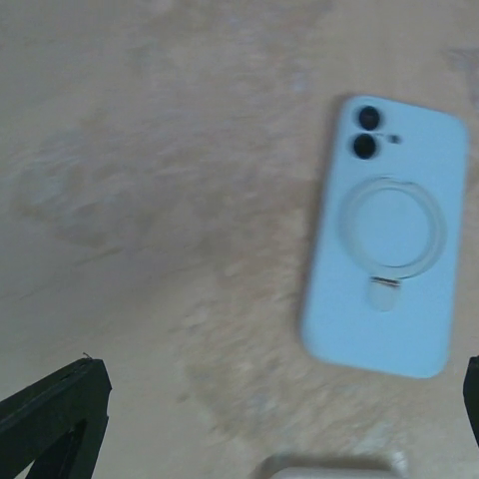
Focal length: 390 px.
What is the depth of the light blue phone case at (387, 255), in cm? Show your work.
True size: about 15.0 cm
Edges: (369, 369), (413, 105)
Size in pixels = sqrt((413 - 369)^2 + (369 - 105)^2) = 268 px
Distance = focal length * true size / size in pixels = 390 * 15.0 / 268 = 21.8 cm
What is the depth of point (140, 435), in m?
0.19
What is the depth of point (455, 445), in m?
0.20
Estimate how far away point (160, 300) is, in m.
0.21
